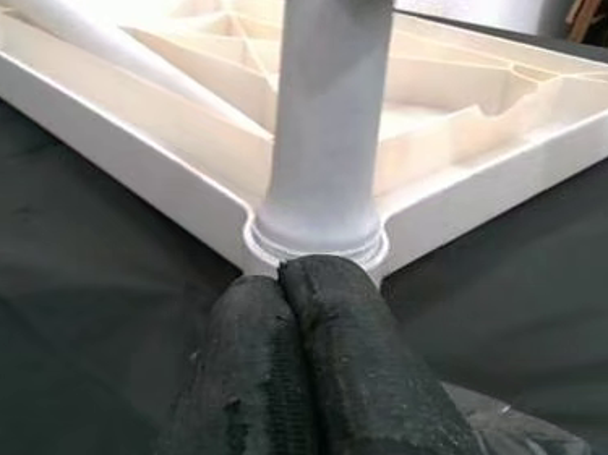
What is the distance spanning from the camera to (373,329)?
76 mm

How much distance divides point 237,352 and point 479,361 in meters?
0.195

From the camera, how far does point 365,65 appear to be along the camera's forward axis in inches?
7.91

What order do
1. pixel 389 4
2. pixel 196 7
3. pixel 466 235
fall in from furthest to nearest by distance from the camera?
pixel 196 7 → pixel 466 235 → pixel 389 4

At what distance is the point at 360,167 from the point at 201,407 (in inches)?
6.50

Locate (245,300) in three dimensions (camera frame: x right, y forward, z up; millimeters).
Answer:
(-7, 84, -9)

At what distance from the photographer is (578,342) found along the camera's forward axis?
26.7cm

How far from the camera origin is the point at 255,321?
0.077 metres

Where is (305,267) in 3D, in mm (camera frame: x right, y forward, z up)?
(0, 93, -6)

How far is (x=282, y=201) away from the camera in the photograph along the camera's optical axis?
22.9 cm

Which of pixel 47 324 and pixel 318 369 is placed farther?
pixel 47 324

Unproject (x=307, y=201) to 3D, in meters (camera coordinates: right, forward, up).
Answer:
(0.001, 0.225, 0.009)

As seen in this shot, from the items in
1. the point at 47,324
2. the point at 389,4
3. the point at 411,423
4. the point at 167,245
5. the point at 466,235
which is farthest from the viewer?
the point at 466,235

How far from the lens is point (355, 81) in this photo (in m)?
0.202

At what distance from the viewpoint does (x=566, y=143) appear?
1.184 ft

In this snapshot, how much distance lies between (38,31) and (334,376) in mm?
445

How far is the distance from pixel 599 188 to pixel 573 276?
4.01 inches

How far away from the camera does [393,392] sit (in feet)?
0.217

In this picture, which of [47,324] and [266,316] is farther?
[47,324]

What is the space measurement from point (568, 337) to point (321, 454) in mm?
229

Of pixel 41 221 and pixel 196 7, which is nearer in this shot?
pixel 41 221

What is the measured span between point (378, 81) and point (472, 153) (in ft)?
0.647

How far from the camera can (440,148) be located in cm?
36.6
